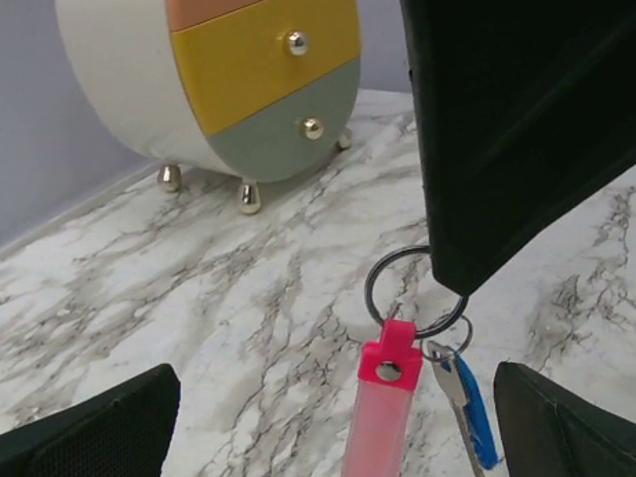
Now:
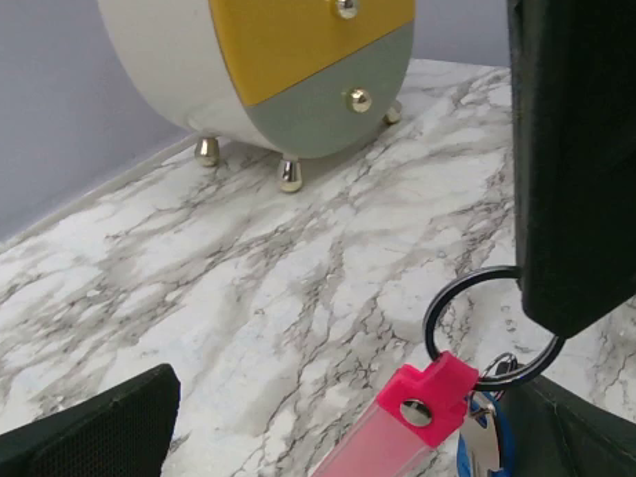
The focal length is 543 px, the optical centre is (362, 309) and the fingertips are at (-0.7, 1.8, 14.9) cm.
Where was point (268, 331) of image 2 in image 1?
[233, 339]
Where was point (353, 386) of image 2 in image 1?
[313, 384]
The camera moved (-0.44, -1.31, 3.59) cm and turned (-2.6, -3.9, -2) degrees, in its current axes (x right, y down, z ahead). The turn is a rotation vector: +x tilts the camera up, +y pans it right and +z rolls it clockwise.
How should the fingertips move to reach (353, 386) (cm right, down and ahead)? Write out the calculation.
Same point in image 1: (313, 384)
Lens distortion: small
With the camera's turn undone = (313, 384) rotated by (2.6, 3.9, 2) degrees = (348, 358)
Parallax in y = 358 - 386 = -28 px
Pixels from centre = 358 - 309 = 49 px
Depth = (focal length · move down - pixels from centre · move ahead) / parallax = (543 · (-1.31) - 49 · 3.59) / (-28) = (-711.33 - 175.91) / (-28) = -887.24 / (-28) = 31.7 cm
Right of the camera = (x - centre x) · depth / focal length = (353 - 362) · 31.7 / 543 = -0.5 cm
Down from the camera = (y - centre y) · depth / focal length = (386 - 309) · 31.7 / 543 = 4.5 cm
Offset = (right, down, depth) - fingertips = (-0.5, 4.5, 31.7) - (-0.7, 1.8, 14.9) = (0.2, 2.7, 16.8) cm
Would closing now pinch that exact spot? no
